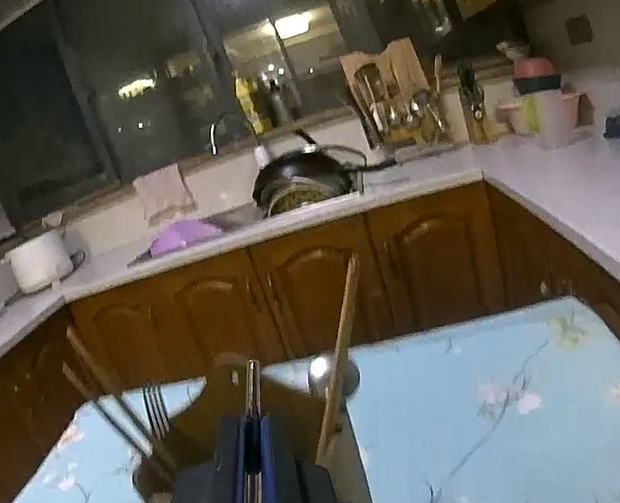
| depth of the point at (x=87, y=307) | 1.49 meters. |
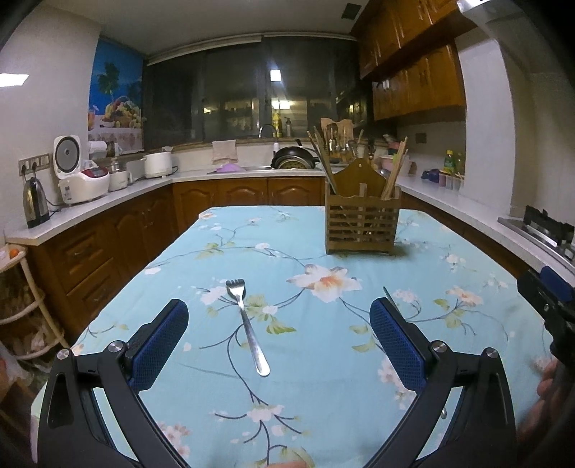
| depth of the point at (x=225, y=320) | 0.26 meters. |
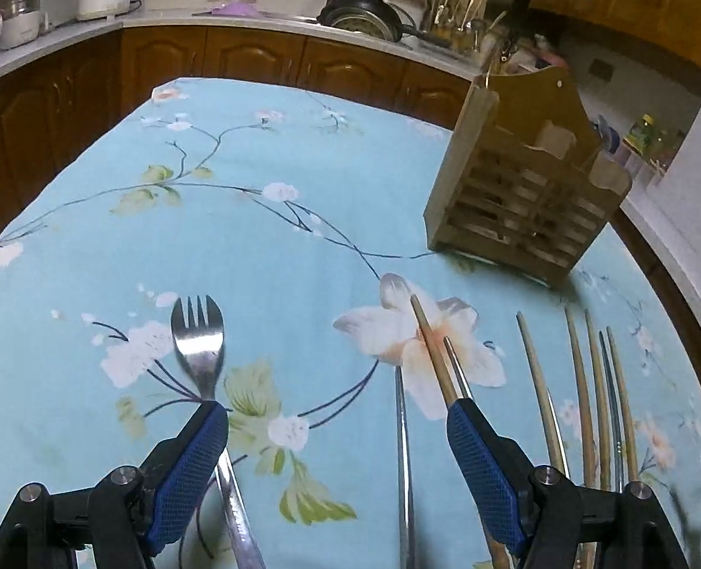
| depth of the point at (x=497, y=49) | 1.31 meters. |
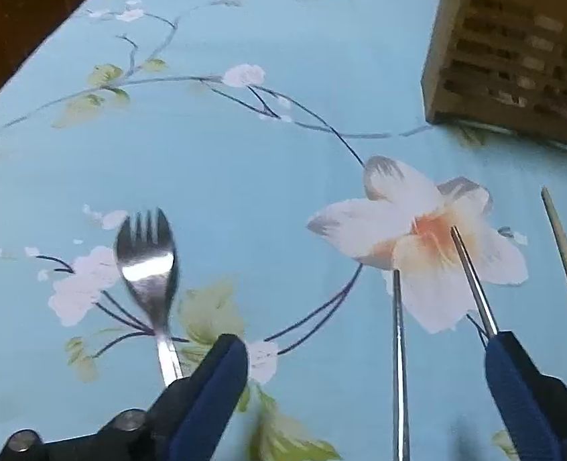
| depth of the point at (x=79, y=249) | 0.19 meters. |
